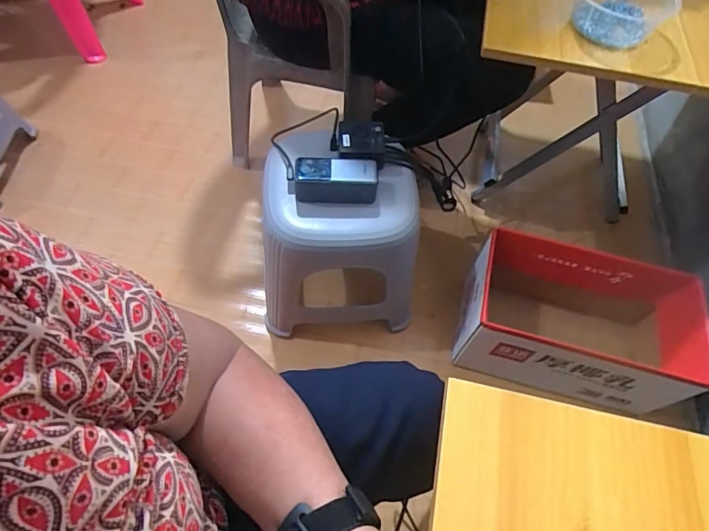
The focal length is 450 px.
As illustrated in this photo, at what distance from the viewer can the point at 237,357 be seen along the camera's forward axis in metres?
0.329

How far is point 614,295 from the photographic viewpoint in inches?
33.91

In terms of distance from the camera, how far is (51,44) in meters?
1.265

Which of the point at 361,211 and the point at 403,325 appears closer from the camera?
the point at 361,211

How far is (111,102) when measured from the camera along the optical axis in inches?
45.87

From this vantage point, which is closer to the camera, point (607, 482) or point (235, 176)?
point (607, 482)

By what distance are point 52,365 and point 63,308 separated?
0.090 feet

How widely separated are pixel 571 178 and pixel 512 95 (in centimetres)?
49.0

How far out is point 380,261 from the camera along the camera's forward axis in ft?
2.327

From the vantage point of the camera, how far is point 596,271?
2.740ft

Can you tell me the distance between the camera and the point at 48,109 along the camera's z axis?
1149 mm

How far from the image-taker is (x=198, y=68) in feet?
4.109

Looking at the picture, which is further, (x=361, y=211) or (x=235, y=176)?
(x=235, y=176)

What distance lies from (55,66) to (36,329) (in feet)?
4.182

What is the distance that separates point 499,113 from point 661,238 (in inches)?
19.29

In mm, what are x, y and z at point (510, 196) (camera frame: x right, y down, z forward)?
(393, -174, 1136)

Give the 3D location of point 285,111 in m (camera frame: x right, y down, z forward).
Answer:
(-0.190, -0.425, 1.244)

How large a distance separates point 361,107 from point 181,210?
0.464m

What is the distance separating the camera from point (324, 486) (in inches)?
10.72

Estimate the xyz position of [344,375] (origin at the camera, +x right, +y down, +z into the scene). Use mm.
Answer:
(-10, 113, 464)

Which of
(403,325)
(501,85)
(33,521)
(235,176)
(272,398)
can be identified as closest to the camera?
(33,521)

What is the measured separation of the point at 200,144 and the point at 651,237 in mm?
1129

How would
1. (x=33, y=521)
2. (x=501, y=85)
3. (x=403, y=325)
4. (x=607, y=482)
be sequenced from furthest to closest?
(x=403, y=325)
(x=501, y=85)
(x=607, y=482)
(x=33, y=521)
